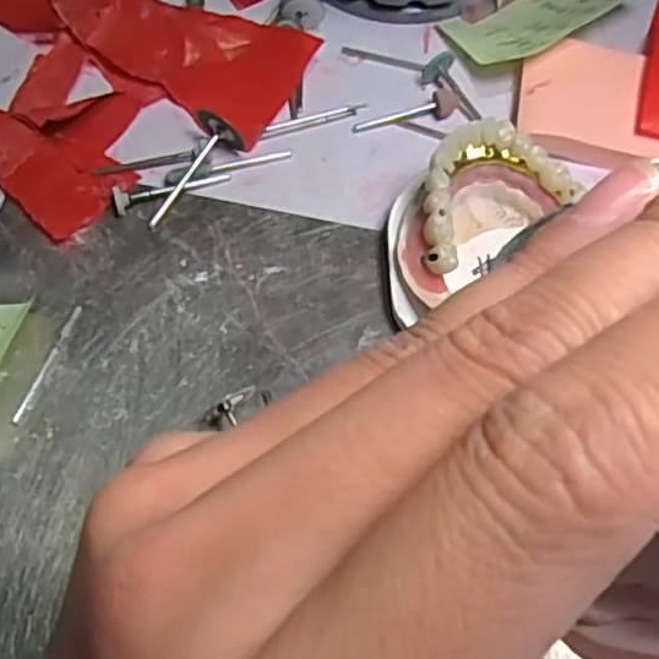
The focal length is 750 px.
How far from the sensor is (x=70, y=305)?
0.823ft

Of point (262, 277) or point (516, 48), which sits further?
point (516, 48)

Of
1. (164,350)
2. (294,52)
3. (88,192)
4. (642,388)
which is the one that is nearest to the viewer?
(642,388)

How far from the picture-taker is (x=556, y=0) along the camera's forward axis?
0.319 meters

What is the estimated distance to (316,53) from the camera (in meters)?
0.306

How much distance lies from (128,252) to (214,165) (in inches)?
1.83

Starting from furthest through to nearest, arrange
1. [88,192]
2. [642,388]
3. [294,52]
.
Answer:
[294,52] > [88,192] > [642,388]

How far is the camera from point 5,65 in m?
0.301

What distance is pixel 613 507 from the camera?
0.064m

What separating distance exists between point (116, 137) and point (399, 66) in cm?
11.6

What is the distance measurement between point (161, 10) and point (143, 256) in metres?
0.113

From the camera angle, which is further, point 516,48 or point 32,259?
point 516,48

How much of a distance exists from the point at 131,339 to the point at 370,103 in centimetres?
13.3

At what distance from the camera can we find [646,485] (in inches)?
2.51

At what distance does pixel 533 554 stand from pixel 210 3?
30.6 cm

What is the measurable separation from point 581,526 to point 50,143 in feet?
0.877

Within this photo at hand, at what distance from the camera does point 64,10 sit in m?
0.308

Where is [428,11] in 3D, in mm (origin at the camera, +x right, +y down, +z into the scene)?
(42, -134, 320)

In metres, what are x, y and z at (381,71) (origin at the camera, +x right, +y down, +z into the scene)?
(0.021, -0.104, 0.305)

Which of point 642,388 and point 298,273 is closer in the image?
point 642,388

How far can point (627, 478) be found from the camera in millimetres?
64

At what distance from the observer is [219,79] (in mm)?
297

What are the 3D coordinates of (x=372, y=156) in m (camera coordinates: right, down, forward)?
(0.016, -0.066, 0.285)
